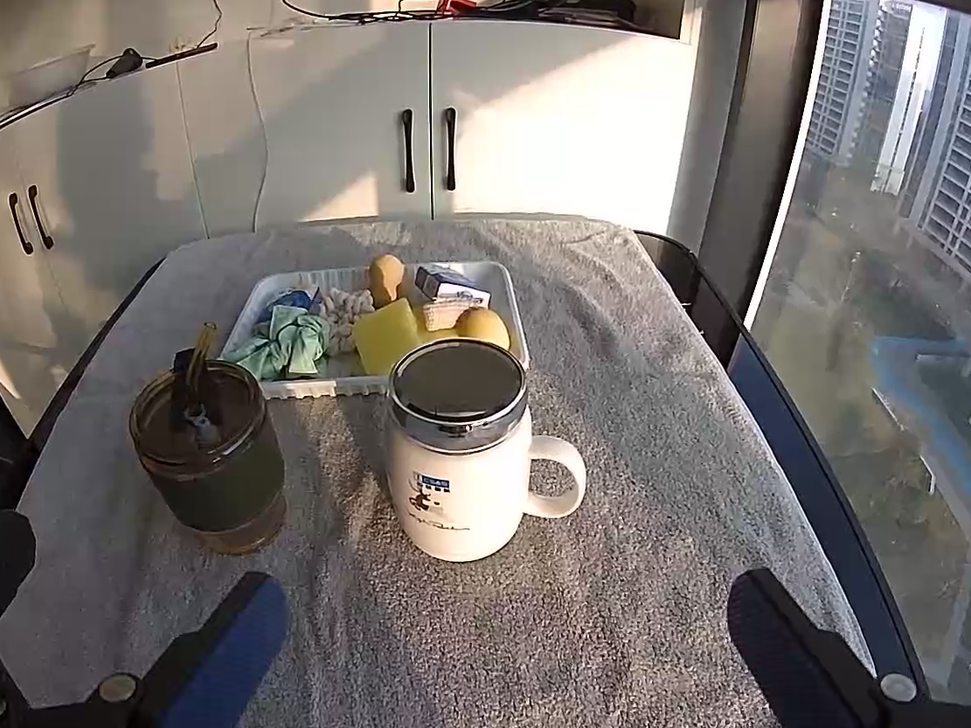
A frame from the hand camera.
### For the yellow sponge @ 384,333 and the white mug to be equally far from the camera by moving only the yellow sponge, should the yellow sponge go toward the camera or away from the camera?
toward the camera

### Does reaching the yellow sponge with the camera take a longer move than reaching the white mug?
yes

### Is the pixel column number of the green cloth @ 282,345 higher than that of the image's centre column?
no

